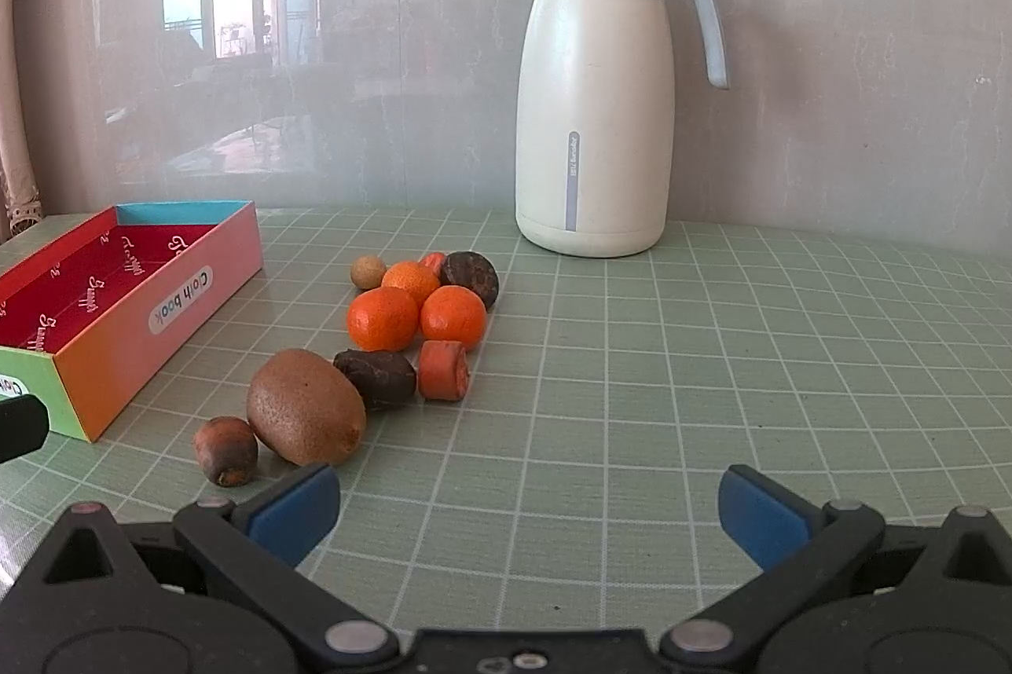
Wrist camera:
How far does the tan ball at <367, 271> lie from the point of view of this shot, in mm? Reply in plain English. The camera sees the tan ball at <367, 271> at a depth of 403 mm.
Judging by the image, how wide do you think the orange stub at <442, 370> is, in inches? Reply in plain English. The orange stub at <442, 370> has a width of 1.0 in.
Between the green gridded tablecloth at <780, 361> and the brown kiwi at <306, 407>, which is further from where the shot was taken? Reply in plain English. In this photo, of the brown kiwi at <306, 407> and the green gridded tablecloth at <780, 361>, the more distant one is the green gridded tablecloth.
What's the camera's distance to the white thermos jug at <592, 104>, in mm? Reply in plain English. Seen from the camera, the white thermos jug at <592, 104> lies at a depth of 404 mm.
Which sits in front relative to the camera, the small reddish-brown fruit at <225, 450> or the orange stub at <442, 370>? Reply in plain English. Of the small reddish-brown fruit at <225, 450> and the orange stub at <442, 370>, the lower depth value goes to the small reddish-brown fruit.
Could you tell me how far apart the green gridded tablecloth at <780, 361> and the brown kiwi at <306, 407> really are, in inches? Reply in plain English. From the green gridded tablecloth at <780, 361> to the brown kiwi at <306, 407> it is 10.6 in.
